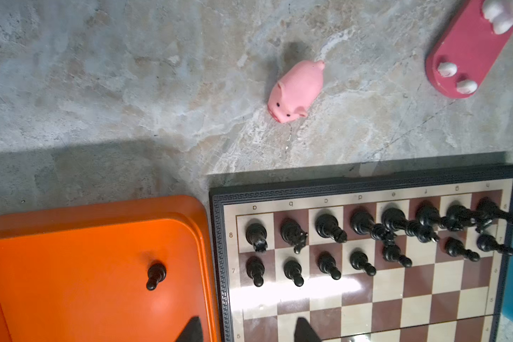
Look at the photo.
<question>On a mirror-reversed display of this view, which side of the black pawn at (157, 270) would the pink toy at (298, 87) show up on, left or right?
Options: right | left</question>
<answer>left</answer>
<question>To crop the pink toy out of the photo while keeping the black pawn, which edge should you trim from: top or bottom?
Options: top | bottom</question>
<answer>top</answer>
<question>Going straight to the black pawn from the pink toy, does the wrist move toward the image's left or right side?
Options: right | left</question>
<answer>left</answer>
